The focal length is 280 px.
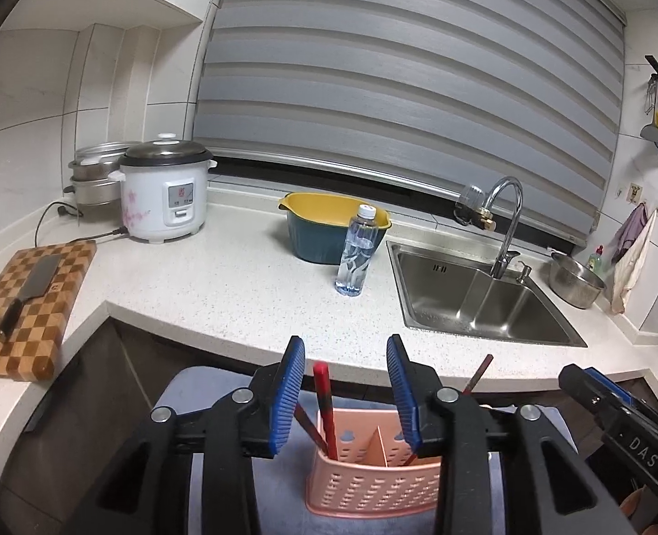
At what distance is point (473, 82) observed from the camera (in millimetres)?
682

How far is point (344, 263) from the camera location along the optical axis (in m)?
0.539

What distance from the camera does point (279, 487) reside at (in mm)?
257

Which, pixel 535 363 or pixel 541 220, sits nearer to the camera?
pixel 535 363

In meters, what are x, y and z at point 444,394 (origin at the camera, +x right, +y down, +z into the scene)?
(0.036, 0.040, 0.077)

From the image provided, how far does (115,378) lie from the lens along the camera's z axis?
43.8 centimetres

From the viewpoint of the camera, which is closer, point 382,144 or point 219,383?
point 219,383

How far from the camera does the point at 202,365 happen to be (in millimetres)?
432

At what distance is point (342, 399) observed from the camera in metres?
0.395

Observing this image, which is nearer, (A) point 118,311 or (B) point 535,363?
(A) point 118,311

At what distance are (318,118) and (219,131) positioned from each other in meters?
0.341

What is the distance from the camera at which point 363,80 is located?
2.391 feet

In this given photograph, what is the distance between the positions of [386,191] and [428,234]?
0.676 feet

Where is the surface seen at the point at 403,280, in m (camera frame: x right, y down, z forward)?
(0.178, 0.032, 0.662)

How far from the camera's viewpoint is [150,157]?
0.498 metres

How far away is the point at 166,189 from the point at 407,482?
0.661 m

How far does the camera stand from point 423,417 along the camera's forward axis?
2.90 inches

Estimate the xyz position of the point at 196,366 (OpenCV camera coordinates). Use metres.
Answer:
(-0.235, 0.172, 0.436)

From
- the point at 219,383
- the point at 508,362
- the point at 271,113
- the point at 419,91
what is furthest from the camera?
the point at 271,113

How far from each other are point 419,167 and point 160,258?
792 millimetres

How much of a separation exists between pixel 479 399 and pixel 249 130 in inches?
38.07

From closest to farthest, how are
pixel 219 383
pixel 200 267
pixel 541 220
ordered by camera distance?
1. pixel 219 383
2. pixel 200 267
3. pixel 541 220

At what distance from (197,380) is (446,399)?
410mm
